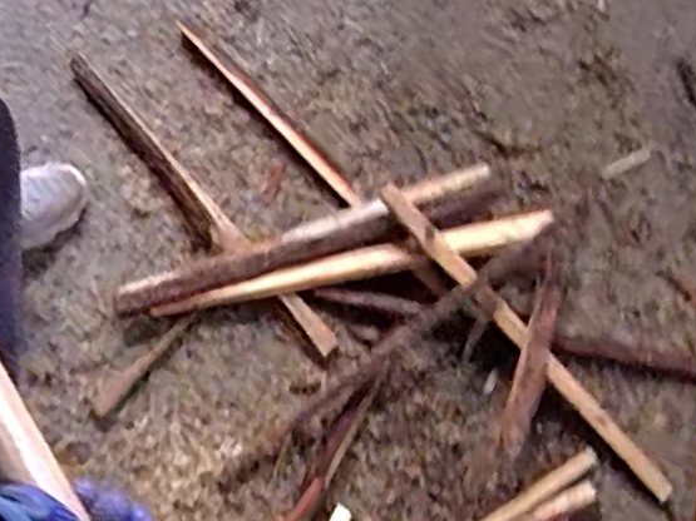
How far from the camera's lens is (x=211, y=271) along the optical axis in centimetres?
99.2

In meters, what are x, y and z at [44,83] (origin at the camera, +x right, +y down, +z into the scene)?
(-0.401, -0.235, 1.070)

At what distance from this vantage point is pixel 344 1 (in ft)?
3.56

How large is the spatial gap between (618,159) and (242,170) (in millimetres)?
496

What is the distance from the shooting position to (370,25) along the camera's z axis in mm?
1075

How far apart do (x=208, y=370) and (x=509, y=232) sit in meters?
0.40

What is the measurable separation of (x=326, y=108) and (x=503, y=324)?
0.36 metres

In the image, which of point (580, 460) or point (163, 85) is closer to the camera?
point (580, 460)

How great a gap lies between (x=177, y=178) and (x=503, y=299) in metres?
0.43

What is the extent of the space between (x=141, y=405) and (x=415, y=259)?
0.37 meters

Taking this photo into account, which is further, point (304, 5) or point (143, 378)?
point (304, 5)

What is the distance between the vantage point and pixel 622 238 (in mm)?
1036

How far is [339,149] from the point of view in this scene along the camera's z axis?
1.03 m

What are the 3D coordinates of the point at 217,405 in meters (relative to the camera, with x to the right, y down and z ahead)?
(-0.156, 0.174, 0.969)

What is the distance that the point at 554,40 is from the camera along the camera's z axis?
1.09 meters

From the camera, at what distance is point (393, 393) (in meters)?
0.98

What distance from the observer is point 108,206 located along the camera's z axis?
102.4cm

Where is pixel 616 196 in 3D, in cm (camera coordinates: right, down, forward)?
(36.1, -8.7, 108.5)

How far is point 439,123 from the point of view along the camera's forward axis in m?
1.04

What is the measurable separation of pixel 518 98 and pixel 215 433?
572 millimetres

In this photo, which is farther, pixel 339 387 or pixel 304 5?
pixel 304 5
